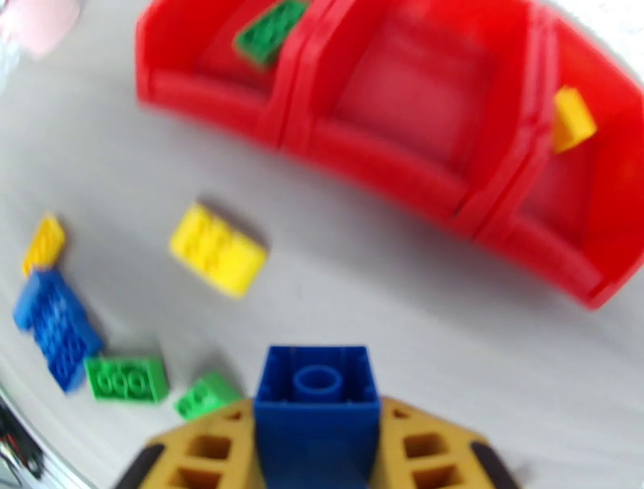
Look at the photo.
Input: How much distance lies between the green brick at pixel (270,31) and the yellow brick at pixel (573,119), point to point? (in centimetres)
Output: 23.2 centimetres
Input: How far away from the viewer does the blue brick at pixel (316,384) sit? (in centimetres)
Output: 8.9 centimetres
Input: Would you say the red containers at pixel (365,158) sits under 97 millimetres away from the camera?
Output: Nope
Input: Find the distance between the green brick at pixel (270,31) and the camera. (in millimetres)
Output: 203 millimetres
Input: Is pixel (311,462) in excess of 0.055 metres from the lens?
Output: Yep
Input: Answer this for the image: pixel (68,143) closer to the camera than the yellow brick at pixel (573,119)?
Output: Nope
